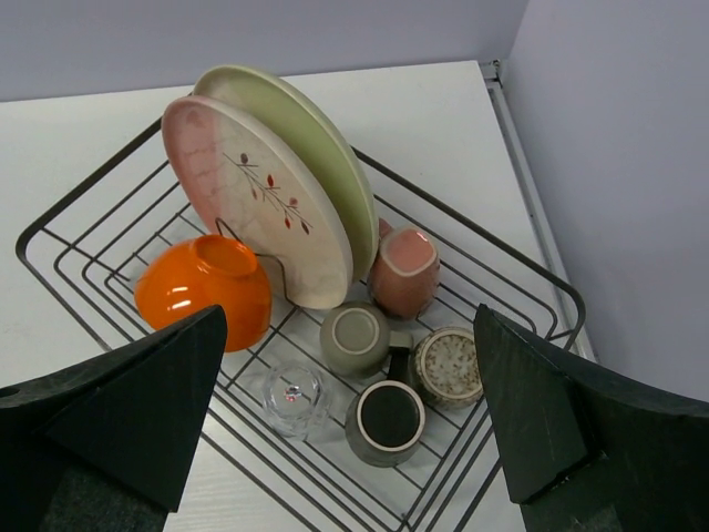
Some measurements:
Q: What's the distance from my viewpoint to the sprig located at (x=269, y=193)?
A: About 32.8 cm from the camera.
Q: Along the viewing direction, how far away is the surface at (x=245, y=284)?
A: About 34.9 cm from the camera.
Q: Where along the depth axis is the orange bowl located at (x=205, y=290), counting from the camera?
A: The camera is 33.4 cm from the orange bowl located at (x=205, y=290).
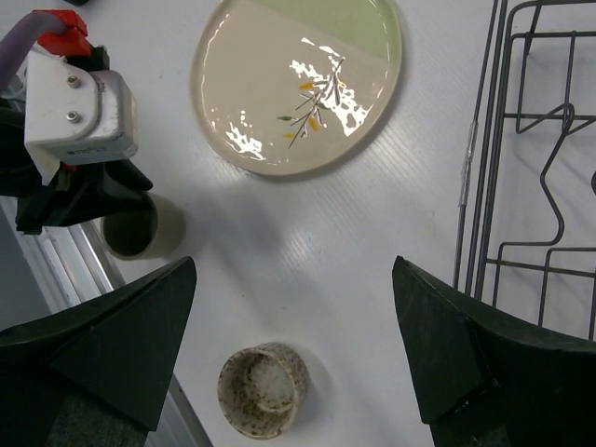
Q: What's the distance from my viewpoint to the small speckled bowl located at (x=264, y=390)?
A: About 32.7 cm from the camera.
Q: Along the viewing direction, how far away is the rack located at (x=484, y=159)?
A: About 29.2 cm from the camera.
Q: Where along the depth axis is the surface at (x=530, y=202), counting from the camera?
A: The camera is 27.9 cm from the surface at (x=530, y=202).
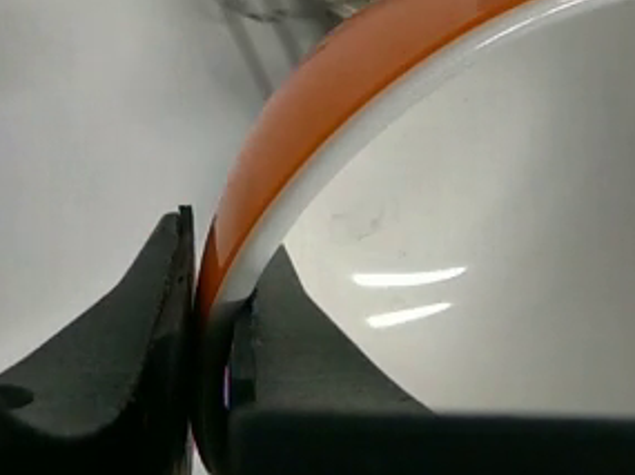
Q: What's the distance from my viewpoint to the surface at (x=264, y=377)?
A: About 8.3 cm from the camera.
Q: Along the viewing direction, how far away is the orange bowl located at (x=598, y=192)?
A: About 17.3 cm from the camera.
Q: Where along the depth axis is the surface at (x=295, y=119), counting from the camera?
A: The camera is 11.3 cm from the surface at (x=295, y=119).
